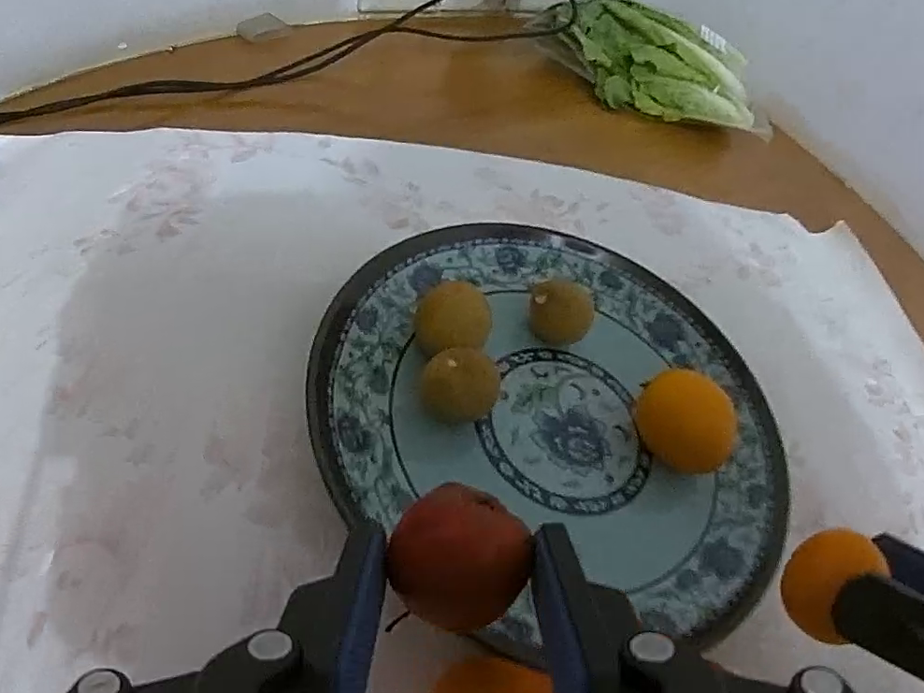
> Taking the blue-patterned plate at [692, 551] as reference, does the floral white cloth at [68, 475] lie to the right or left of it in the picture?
left
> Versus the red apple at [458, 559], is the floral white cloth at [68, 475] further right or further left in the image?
left
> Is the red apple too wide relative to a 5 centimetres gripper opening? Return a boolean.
false
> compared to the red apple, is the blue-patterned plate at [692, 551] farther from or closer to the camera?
farther
